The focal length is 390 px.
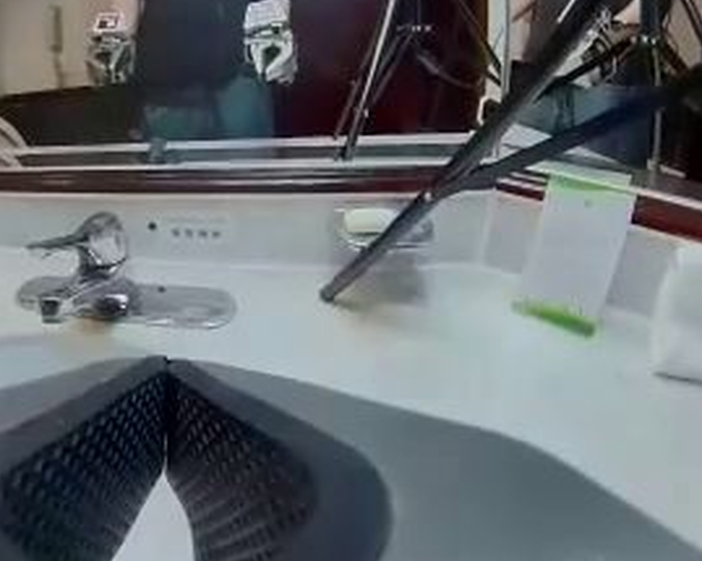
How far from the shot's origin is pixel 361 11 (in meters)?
1.490

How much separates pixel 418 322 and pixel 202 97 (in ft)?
2.738

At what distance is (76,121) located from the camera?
1.511 meters

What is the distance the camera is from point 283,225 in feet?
1.525

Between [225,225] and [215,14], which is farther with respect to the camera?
[215,14]

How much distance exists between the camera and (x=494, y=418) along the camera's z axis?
34.2 centimetres

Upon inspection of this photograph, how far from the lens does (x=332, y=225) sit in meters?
0.472

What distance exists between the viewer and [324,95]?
4.398ft

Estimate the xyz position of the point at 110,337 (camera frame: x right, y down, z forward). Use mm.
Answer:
(-232, 72, 360)

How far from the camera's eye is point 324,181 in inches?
17.07

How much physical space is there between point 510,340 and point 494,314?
40 millimetres

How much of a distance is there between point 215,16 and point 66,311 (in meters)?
0.870

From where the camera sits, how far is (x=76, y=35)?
4.167 feet

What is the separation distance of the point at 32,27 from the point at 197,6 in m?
1.250

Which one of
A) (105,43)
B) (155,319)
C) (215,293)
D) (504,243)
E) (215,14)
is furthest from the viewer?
(215,14)

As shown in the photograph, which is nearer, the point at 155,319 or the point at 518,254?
the point at 155,319

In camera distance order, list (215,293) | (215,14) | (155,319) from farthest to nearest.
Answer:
1. (215,14)
2. (215,293)
3. (155,319)

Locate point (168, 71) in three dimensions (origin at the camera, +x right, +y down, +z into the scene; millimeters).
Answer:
(-448, -539, 852)

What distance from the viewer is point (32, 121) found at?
4.638 ft

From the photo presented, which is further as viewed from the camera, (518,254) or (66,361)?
(518,254)

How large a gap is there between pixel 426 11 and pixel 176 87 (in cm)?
66.7

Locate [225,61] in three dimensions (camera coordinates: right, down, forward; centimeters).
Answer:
(-28.8, -55.5, 87.2)

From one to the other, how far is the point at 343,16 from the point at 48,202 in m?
1.534
